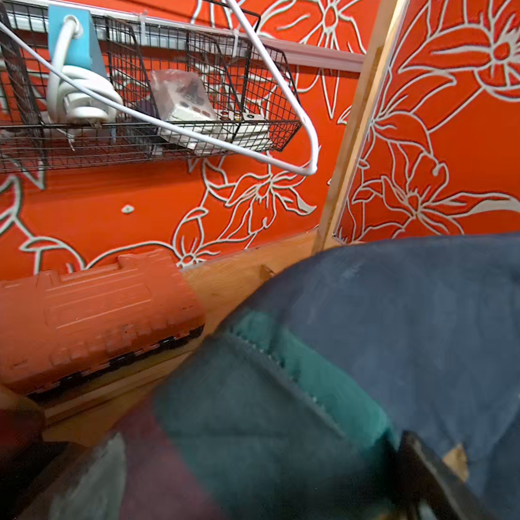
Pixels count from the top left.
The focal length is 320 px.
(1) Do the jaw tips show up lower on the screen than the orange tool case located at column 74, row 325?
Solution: Yes.
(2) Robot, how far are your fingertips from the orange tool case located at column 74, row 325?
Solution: 43.7 centimeters.
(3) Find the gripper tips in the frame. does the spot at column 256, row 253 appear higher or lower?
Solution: Higher.
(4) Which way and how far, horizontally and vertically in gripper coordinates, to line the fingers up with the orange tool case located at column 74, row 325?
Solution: 26.1 centimeters to the left, 18.2 centimeters down.
